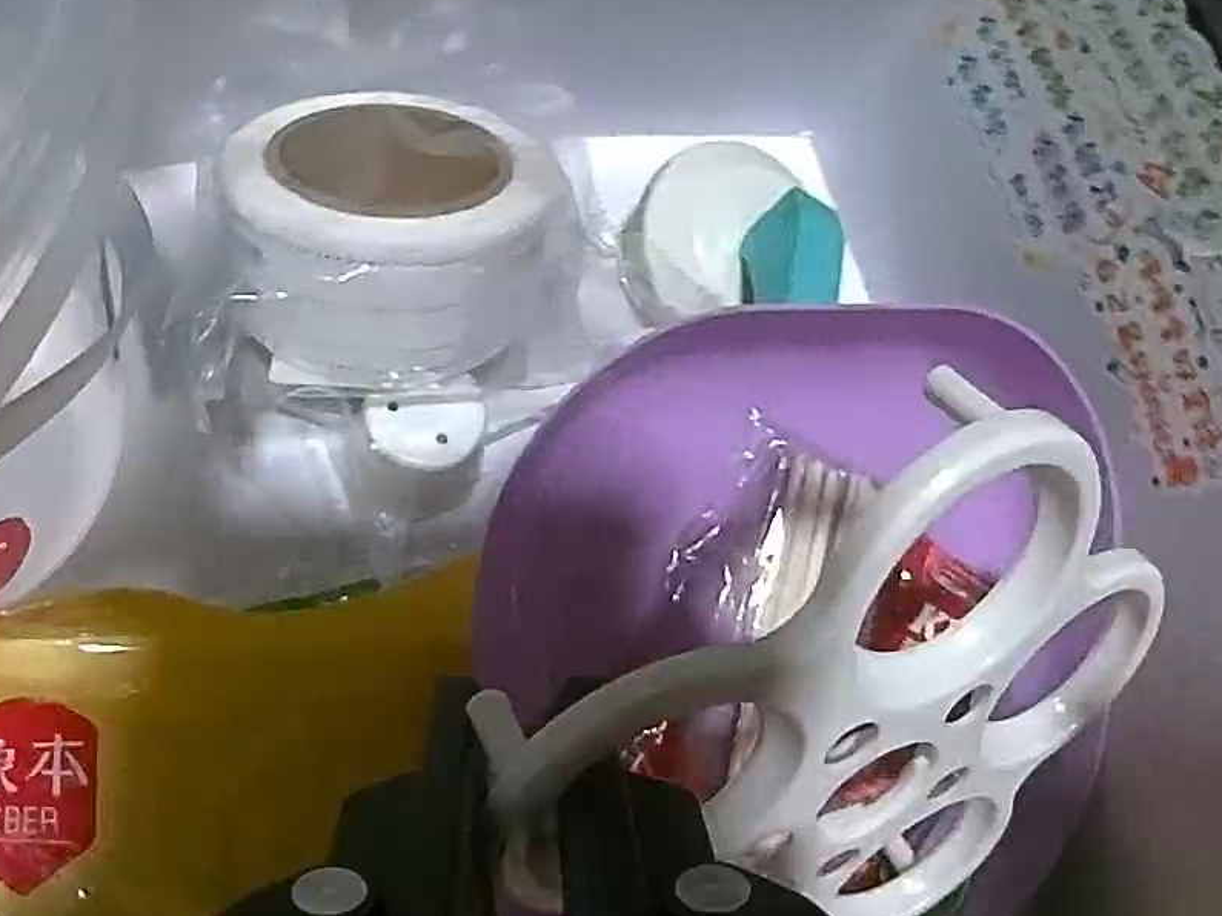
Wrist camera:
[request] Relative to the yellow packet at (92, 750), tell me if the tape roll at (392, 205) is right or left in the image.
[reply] right
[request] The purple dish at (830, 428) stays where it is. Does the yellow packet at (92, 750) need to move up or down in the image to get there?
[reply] up
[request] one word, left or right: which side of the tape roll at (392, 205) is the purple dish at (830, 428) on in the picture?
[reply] right
